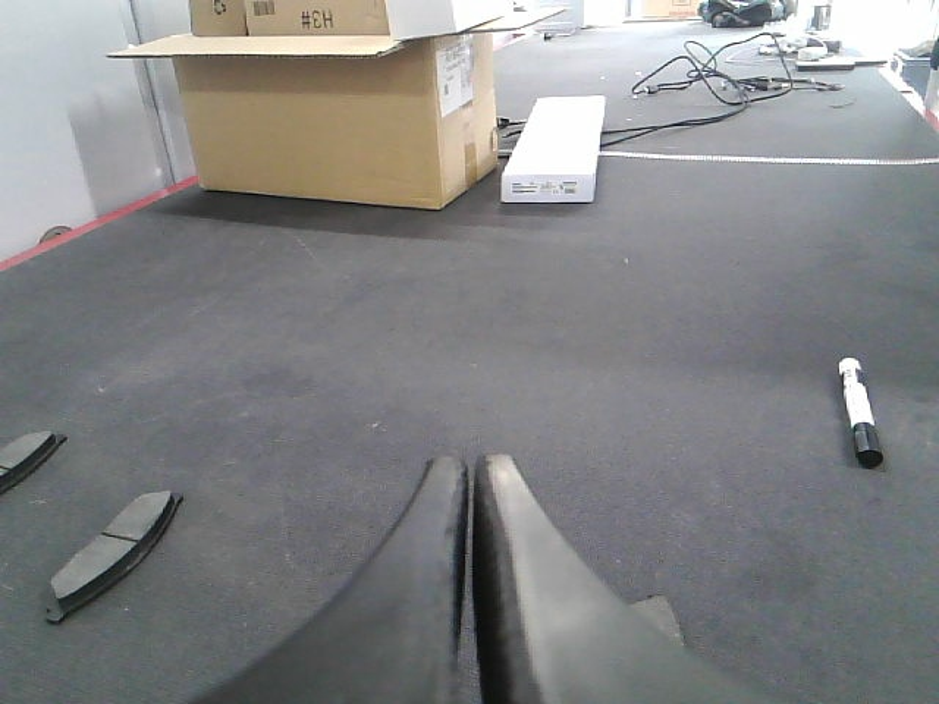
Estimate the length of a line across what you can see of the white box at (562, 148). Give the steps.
Real size ~ 13.8 cm
Opposite edges: (514, 148), (599, 148)
Size in pixels = 599 - 514 = 85 px
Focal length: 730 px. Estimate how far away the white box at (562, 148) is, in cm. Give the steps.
Depth = focal length * real size / size in pixels = 730 * 13.8 / 85 = 118.5 cm
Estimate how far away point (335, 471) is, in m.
0.564
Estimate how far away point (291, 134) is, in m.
1.127
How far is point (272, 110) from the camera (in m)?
1.120
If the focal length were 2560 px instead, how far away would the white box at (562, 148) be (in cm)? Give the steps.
Depth = focal length * real size / size in pixels = 2560 * 13.8 / 85 = 415.6 cm
